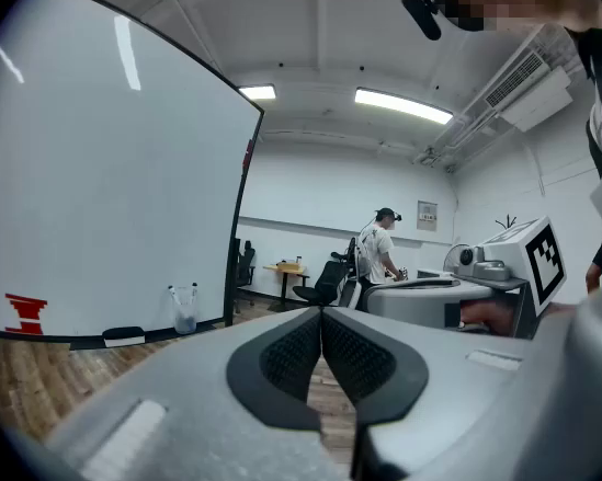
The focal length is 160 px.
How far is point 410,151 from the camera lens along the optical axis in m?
2.458

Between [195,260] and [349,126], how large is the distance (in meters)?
3.153

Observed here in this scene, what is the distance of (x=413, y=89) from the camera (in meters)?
1.441

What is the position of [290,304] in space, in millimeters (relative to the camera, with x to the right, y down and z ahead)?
(-209, 1150, 2922)

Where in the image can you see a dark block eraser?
(120, 334)

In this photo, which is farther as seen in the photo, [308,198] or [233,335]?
[308,198]

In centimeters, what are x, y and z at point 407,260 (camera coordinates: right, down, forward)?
(197.1, 39.9, 271.8)

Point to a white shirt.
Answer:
(377, 252)

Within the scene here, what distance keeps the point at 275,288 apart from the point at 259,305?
1.489 feet

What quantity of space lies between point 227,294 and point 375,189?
3000mm

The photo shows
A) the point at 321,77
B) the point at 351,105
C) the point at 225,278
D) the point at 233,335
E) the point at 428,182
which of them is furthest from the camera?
the point at 428,182

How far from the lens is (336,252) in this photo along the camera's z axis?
2932mm

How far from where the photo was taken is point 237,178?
0.602m

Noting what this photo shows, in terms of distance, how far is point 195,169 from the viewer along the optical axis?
467 millimetres

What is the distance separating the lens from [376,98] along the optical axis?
1.374 meters

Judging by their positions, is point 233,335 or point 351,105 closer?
point 233,335

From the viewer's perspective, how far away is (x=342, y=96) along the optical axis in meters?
1.943

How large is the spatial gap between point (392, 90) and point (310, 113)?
1.403 m

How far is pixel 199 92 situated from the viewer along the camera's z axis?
0.393m
